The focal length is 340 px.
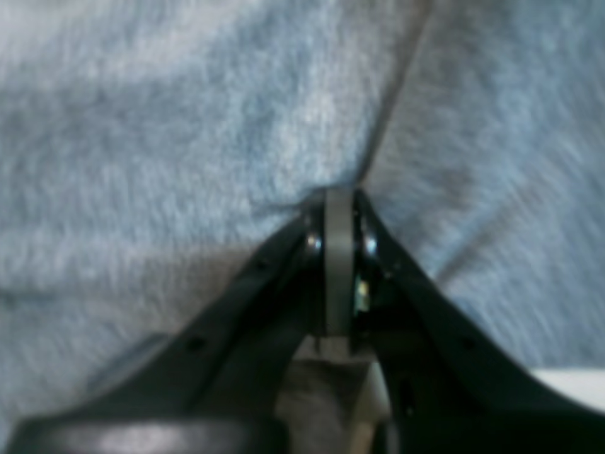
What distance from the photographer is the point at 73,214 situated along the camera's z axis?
14.8 cm

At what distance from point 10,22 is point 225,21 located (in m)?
0.09

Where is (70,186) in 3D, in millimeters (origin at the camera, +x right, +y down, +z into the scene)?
(-93, -16, 148)

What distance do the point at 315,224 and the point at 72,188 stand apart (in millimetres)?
109

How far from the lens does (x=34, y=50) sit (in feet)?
0.49

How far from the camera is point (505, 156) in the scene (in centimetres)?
11.1

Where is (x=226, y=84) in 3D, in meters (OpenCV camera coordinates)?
(-0.029, -0.055, 0.136)

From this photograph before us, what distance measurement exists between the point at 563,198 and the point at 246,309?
0.11 meters

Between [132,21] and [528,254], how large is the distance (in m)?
0.17

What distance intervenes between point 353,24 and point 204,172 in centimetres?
8.0

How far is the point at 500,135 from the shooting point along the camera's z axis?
111 mm

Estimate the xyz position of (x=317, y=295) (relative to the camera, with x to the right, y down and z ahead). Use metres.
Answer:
(0.005, 0.020, 0.100)

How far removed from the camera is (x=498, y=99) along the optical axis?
11.1cm

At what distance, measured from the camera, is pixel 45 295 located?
0.15 meters

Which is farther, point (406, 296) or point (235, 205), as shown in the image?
point (235, 205)

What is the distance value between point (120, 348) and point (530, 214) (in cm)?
17.0

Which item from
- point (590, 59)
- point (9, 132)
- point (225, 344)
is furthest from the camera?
point (9, 132)

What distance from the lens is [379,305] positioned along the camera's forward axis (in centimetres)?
8.7

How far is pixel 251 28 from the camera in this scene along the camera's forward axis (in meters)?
0.13

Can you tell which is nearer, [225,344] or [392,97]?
[225,344]

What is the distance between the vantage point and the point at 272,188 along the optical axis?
5.14 inches

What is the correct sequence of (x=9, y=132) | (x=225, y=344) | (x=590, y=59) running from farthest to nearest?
(x=9, y=132) > (x=590, y=59) > (x=225, y=344)

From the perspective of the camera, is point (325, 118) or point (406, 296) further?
point (325, 118)
